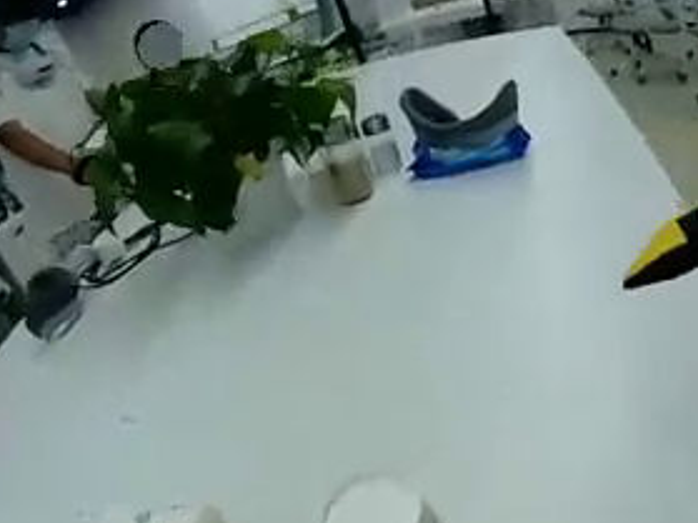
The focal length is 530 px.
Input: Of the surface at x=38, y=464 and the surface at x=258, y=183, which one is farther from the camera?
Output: the surface at x=258, y=183
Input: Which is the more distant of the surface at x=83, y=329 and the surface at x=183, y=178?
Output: the surface at x=83, y=329
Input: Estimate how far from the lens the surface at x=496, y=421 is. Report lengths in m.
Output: approx. 0.361 metres
